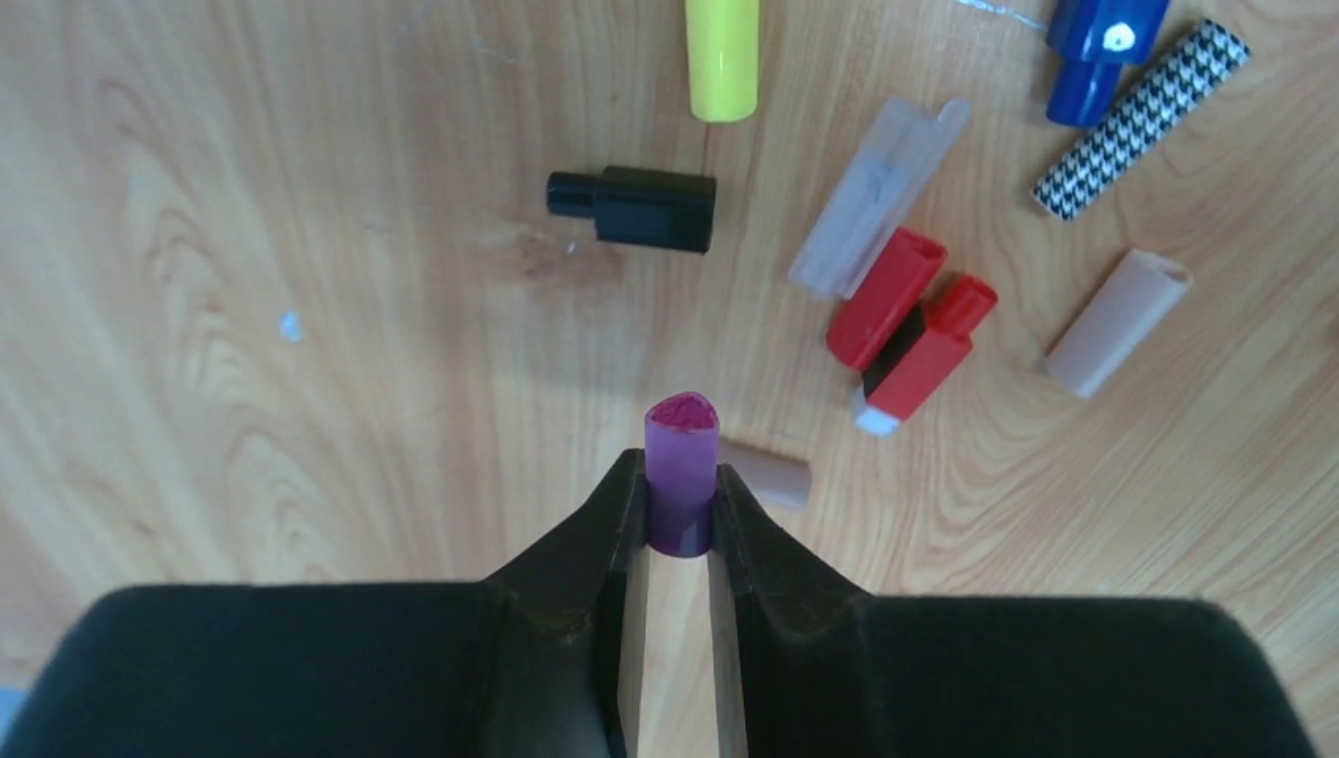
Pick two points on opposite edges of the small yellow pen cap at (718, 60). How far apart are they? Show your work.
Actual span ~ 1.2 cm
Opposite edges: (689, 60), (758, 60)
Span in the image = 758 - 689 = 69 px
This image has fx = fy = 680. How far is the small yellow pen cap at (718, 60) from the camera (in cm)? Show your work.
Distance from the camera = focal length * actual span / span in the image = 680 * 1.2 / 69 = 11.8 cm
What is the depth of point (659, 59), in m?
0.126
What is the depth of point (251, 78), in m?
0.140
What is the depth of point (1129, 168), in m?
0.126
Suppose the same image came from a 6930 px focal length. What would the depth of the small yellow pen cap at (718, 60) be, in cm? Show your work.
Distance from the camera = focal length * actual span / span in the image = 6930 * 1.2 / 69 = 120.5 cm
